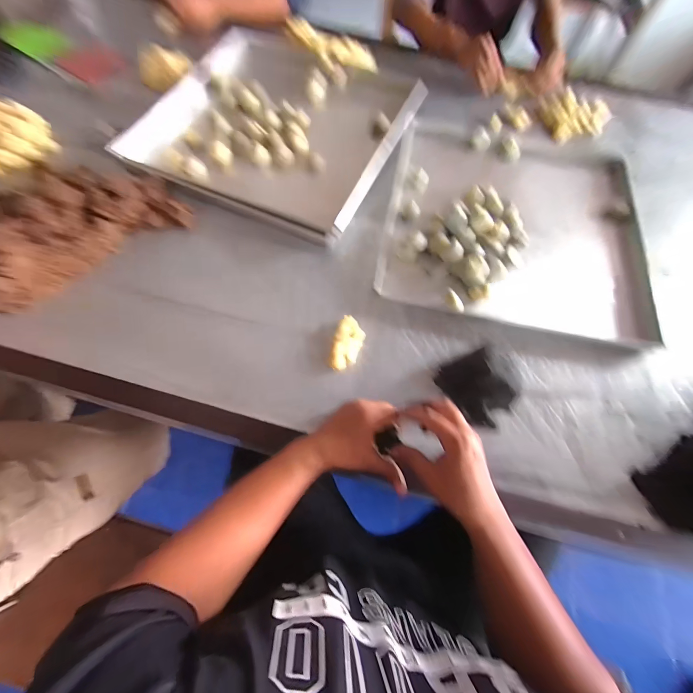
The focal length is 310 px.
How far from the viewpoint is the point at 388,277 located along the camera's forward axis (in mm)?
582

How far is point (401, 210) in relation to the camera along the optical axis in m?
0.641

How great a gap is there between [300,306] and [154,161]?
0.536 m

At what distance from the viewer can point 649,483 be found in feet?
1.520

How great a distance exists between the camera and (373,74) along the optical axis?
2.673ft

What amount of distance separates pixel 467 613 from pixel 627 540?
25.3 centimetres

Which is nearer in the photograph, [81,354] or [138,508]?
[81,354]

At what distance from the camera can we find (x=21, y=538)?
1.704 feet

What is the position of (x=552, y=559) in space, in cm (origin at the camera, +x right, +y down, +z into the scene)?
(75.1, 77.6, 112.8)

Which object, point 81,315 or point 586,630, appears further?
point 586,630

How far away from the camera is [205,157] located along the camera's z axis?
66.5cm

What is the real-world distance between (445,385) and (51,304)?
68.9 centimetres

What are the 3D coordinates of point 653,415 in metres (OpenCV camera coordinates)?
(0.516, 0.116, 0.520)

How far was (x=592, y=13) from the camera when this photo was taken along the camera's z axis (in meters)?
1.270

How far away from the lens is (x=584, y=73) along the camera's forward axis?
1.359m

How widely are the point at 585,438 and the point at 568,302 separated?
1.079 feet

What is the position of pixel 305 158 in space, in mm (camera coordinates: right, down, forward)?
(-88, -405, 668)

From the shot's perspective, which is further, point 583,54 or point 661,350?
point 583,54

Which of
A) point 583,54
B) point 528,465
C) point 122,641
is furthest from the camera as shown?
point 583,54

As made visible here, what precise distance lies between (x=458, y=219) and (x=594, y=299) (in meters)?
0.307

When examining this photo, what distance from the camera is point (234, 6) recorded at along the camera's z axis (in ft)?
2.752

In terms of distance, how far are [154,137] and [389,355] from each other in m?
0.730

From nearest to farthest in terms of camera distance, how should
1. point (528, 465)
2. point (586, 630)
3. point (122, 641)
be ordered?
point (122, 641) → point (528, 465) → point (586, 630)
